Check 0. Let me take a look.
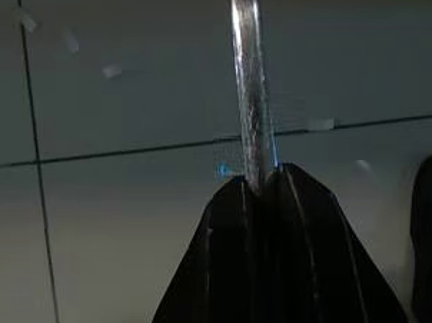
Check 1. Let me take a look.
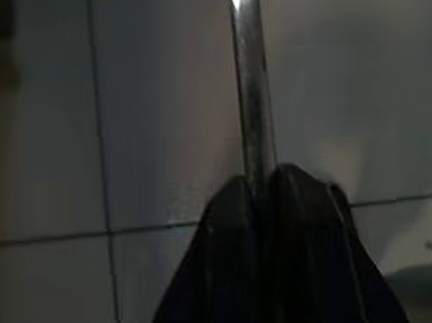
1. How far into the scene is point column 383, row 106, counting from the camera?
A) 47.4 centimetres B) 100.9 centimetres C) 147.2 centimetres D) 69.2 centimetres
D
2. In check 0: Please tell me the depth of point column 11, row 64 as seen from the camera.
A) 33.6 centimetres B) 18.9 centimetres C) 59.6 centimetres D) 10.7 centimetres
C
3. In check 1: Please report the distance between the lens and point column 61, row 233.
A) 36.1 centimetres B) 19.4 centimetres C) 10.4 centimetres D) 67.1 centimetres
D
